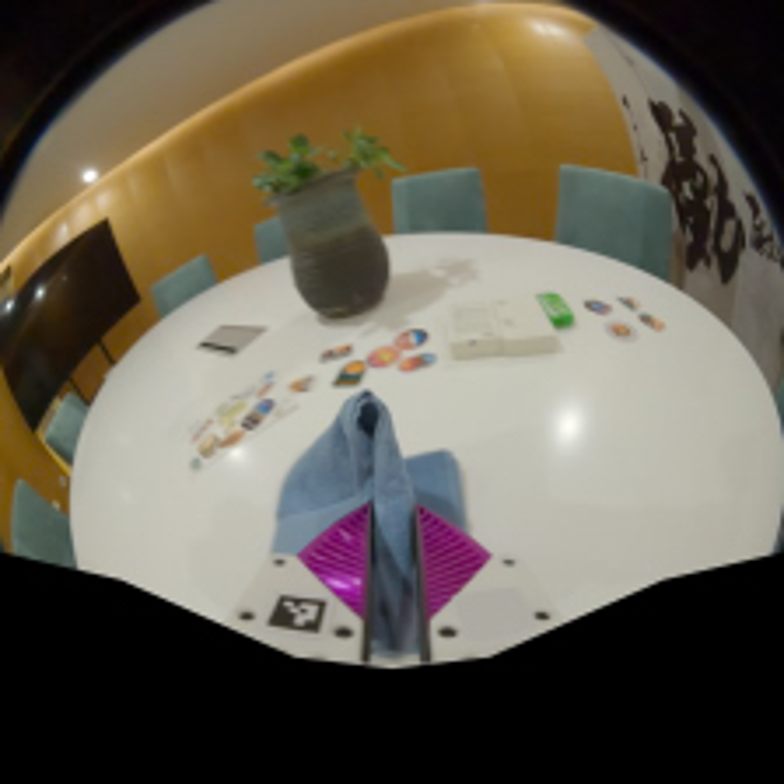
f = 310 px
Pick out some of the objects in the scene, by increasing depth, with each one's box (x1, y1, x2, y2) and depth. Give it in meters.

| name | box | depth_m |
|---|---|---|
| round colorful sticker | [606, 322, 637, 340] | 0.370 |
| green leafy plant | [252, 126, 406, 196] | 0.393 |
| white box | [448, 298, 560, 360] | 0.416 |
| round colorful sticker | [368, 346, 399, 368] | 0.471 |
| round colorful sticker | [396, 329, 427, 350] | 0.489 |
| dark ceramic vase | [270, 168, 388, 318] | 0.505 |
| gray notebook | [200, 326, 266, 354] | 0.738 |
| teal chair | [392, 168, 486, 234] | 1.200 |
| teal chair | [256, 217, 290, 262] | 1.570 |
| teal chair | [150, 256, 217, 318] | 1.596 |

